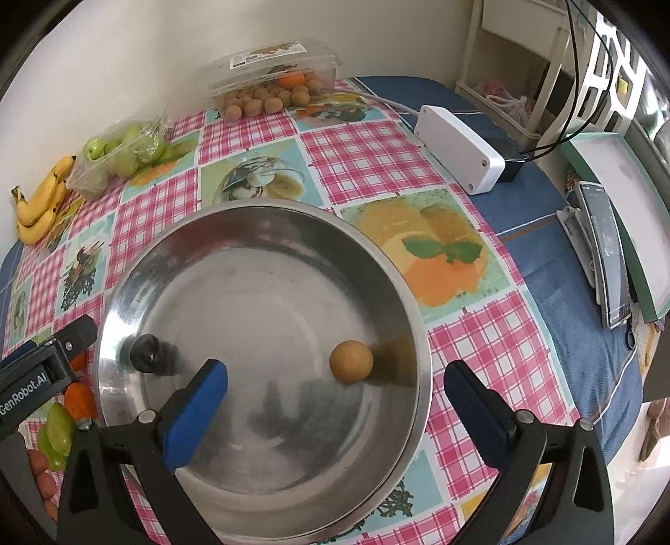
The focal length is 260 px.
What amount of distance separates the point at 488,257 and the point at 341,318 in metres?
0.136

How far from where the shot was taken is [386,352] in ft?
0.495

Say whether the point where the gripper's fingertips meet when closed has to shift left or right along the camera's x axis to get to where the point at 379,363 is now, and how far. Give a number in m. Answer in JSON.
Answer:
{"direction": "right", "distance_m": 0.027}

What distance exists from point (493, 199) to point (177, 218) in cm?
32.2

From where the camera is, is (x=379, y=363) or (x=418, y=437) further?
(x=379, y=363)

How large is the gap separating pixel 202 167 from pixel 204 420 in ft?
0.882

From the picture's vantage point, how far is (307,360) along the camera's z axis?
16.1 centimetres

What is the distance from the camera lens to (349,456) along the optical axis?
13.1cm

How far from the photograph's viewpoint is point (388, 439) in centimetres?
12.2

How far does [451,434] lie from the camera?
13.5cm

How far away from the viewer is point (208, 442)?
136mm

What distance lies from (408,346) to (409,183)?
16.3 cm

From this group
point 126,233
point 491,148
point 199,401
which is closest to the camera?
point 199,401

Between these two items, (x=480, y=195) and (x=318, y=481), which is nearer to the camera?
(x=318, y=481)

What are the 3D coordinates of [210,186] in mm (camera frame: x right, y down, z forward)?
(-128, -106, 230)

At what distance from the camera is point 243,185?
0.747 ft

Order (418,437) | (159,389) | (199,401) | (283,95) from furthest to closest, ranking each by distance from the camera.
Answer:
(283,95) > (159,389) > (418,437) > (199,401)

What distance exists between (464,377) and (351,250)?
10.5 cm

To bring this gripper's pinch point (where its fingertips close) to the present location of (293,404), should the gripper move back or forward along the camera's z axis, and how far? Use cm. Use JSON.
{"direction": "forward", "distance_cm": 2.0}

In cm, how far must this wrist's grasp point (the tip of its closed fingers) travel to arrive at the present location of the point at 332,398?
3.8

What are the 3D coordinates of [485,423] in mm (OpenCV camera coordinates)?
(50, 45, 65)

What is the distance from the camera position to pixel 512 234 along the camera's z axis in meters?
0.201

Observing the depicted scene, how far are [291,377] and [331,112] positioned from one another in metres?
0.315

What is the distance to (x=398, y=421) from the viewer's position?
0.406 ft

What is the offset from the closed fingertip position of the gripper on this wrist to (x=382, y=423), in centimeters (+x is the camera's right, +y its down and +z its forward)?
(2.7, 4.3, 0.6)

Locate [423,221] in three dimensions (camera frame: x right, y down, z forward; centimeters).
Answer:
(7.7, -5.7, 20.6)

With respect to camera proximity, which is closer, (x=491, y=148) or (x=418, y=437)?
(x=418, y=437)
